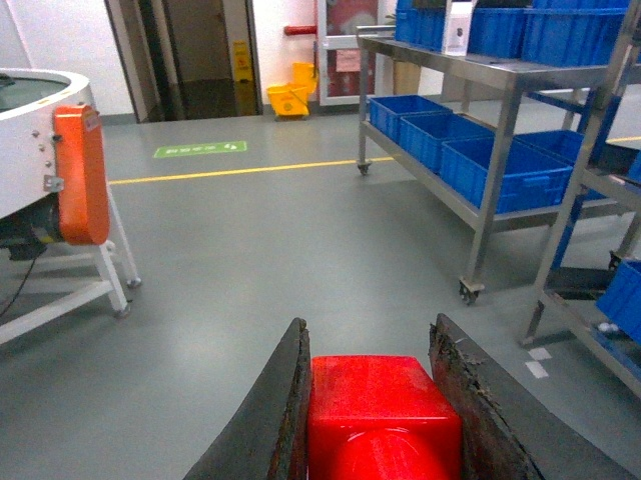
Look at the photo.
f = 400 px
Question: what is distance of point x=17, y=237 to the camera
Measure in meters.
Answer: 1.3

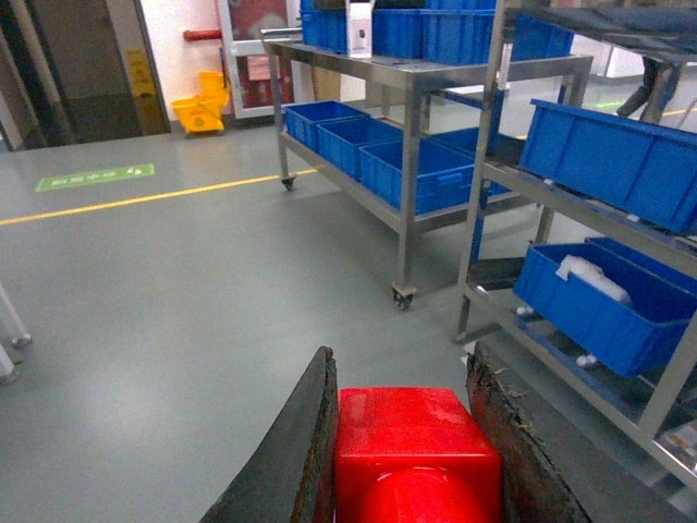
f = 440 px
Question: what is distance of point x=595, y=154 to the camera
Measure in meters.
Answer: 1.0

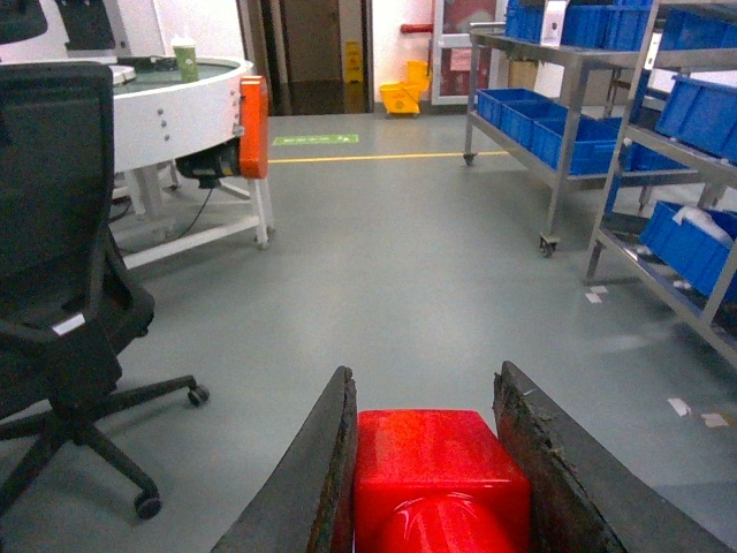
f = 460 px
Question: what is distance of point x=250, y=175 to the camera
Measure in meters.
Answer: 2.0

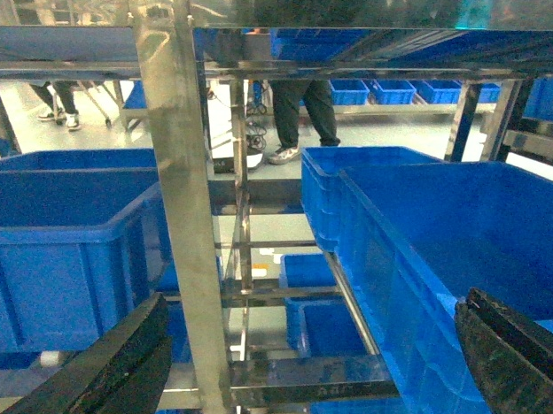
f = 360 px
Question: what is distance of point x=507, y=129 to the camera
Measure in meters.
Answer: 1.0

